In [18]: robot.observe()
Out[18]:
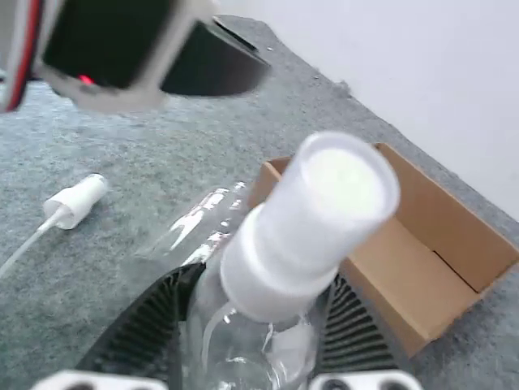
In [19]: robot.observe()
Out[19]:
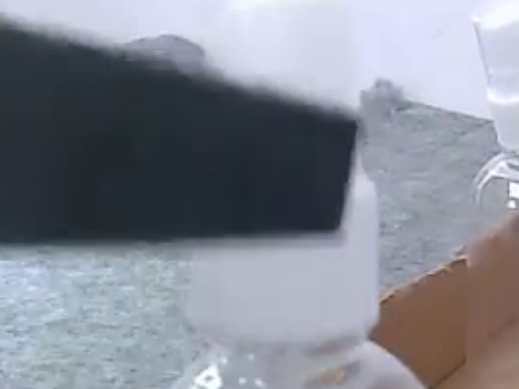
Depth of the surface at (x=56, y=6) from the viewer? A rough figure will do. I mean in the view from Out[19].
Somewhere near 865 mm.
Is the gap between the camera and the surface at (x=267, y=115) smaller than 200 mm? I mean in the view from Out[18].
no
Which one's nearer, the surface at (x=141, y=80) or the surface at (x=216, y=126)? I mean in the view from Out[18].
Looks like the surface at (x=141, y=80).
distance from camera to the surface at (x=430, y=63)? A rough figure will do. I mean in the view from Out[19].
That's 572 mm.
